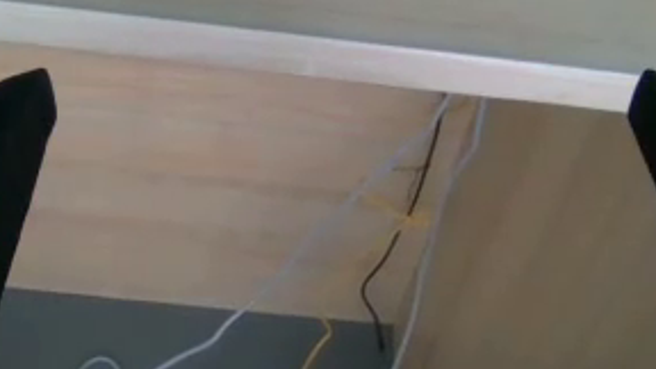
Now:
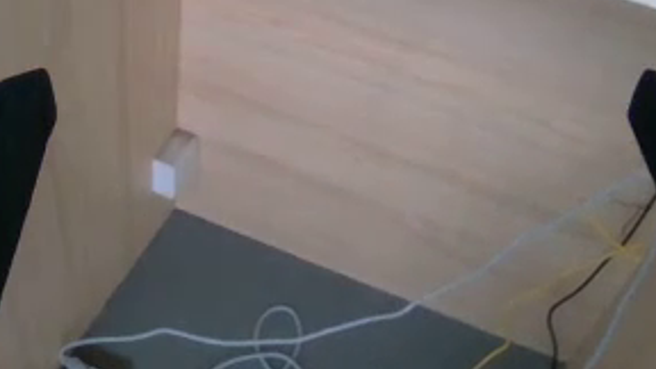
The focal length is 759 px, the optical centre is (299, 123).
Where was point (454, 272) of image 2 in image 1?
[266, 271]
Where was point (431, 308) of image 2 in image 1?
[254, 311]
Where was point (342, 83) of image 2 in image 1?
[92, 114]
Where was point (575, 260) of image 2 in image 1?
[375, 233]
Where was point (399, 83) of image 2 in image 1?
[152, 102]
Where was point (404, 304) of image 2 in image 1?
[226, 315]
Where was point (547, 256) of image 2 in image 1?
[349, 235]
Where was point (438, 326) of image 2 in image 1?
[263, 328]
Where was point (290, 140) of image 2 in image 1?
[56, 183]
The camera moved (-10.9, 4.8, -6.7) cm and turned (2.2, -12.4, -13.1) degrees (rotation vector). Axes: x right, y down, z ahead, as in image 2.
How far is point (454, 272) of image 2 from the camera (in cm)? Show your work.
Match in image 1: (266, 271)
Lens distortion: small
Without the rotation = (266, 271) rotated by (-2.2, 12.4, 13.1) degrees = (394, 310)
Shift in x = 394 - 454 = -60 px
Pixels from centre = 394 - 299 = 95 px
Depth = (focal length * move right - pixels from centre * move ahead) / shift = (759 * (-10.9) - 95 * (-6.7)) / (-60) = (-8273.1 - (-636.5)) / (-60) = -7636.6 / (-60) = 127.3 cm
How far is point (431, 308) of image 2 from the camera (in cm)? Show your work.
Match in image 1: (254, 311)
Lens distortion: small
Without the rotation = (254, 311) rotated by (-2.2, 12.4, 13.1) degrees = (372, 347)
Shift in x = 372 - 431 = -59 px
Pixels from centre = 372 - 299 = 73 px
Depth = (focal length * move right - pixels from centre * move ahead) / shift = (759 * (-10.9) - 73 * (-6.7)) / (-59) = (-8273.1 - (-489.1)) / (-59) = -7784 / (-59) = 131.9 cm
